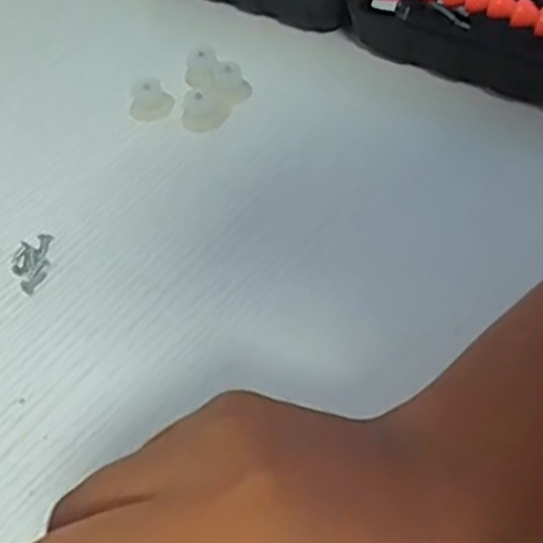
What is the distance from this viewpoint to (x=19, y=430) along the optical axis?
1.048 ft

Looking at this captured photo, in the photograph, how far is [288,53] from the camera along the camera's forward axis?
454 millimetres

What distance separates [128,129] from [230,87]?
0.199 feet

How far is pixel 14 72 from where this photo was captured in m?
0.480

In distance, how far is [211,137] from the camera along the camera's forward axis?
0.418m

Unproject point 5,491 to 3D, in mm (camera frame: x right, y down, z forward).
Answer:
(-98, 81, 304)

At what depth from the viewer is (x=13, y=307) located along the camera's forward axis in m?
0.358

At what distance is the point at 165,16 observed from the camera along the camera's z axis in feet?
1.609

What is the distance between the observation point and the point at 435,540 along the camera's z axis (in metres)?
0.184

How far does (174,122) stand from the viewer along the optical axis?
1.392ft

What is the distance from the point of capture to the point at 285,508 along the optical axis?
0.530ft

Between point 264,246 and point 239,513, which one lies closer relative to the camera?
point 239,513

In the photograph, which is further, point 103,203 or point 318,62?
point 318,62

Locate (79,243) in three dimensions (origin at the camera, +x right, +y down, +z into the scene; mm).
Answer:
(-91, -14, 379)

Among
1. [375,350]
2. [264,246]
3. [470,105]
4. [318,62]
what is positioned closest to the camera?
[375,350]

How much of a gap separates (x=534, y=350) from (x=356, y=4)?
267 mm

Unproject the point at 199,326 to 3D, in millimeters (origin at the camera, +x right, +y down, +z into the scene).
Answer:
(-31, 23, 340)

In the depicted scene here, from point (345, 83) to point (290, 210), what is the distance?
10.5cm

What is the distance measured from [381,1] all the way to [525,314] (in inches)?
10.27

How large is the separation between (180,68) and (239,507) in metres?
0.340

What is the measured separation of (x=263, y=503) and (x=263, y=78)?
322 mm

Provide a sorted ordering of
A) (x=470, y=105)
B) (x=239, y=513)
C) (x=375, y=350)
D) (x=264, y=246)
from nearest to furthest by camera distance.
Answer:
1. (x=239, y=513)
2. (x=375, y=350)
3. (x=264, y=246)
4. (x=470, y=105)
